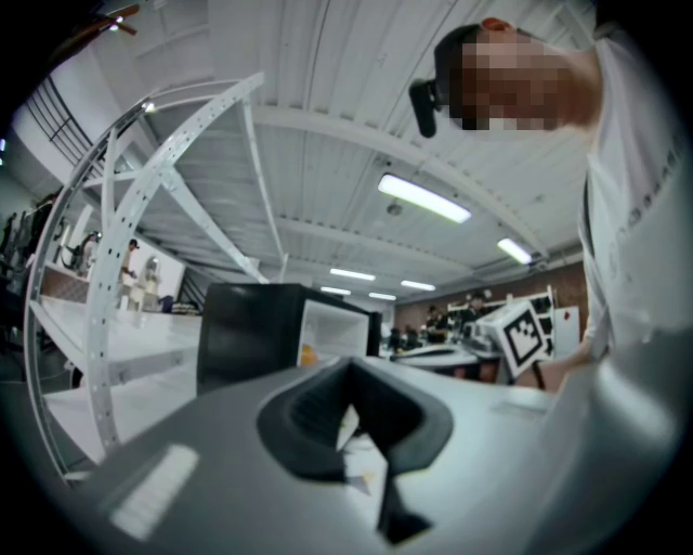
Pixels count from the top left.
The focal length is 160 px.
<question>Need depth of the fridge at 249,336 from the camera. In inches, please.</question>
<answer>10.0in</answer>
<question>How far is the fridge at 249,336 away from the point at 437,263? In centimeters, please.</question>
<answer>411.9cm</answer>
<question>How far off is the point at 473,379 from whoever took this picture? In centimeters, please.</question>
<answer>15.5cm</answer>
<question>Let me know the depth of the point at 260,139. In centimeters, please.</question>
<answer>132.4cm</answer>
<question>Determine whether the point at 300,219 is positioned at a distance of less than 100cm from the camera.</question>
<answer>No</answer>
